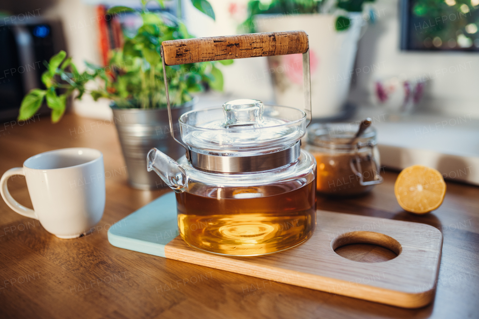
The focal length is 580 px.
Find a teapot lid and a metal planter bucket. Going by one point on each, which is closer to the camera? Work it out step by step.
Teapot lid: at (243, 136), depth ≈ 57.1 cm
Metal planter bucket: at (146, 139), depth ≈ 73.5 cm
Comparison: 57.1 < 73.5
Answer: teapot lid
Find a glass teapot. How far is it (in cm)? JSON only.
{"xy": [241, 169], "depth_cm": 56.1}
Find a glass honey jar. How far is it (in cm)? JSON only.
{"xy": [344, 158], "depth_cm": 69.5}
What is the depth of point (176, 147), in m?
0.754
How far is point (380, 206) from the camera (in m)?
0.694
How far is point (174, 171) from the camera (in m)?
0.574
